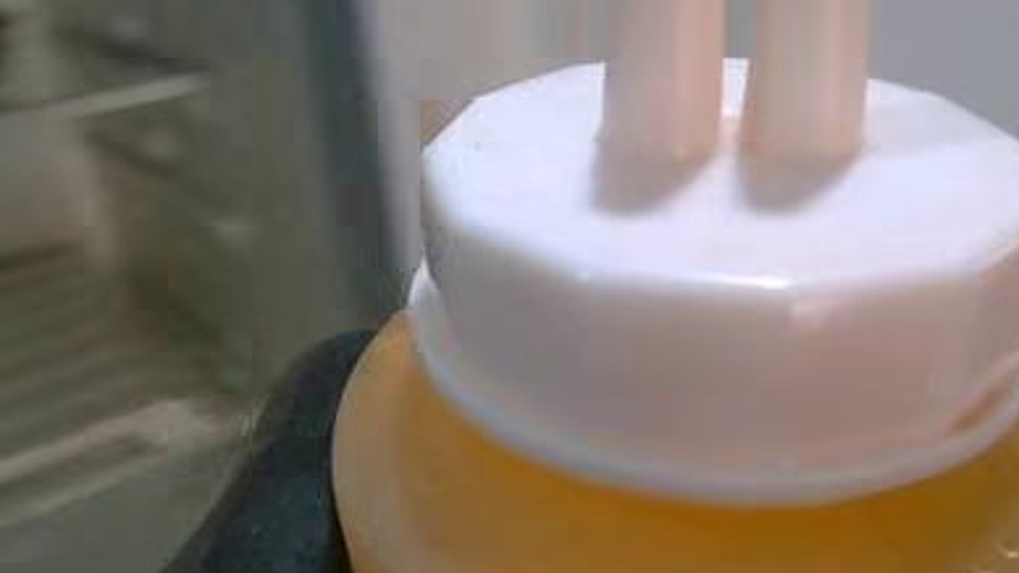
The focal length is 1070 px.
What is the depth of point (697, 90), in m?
0.061
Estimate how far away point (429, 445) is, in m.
0.062
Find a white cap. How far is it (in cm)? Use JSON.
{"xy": [636, 285], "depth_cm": 5.3}
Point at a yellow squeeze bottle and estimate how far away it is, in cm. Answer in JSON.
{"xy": [726, 498], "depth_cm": 5.5}
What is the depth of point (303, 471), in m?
0.066
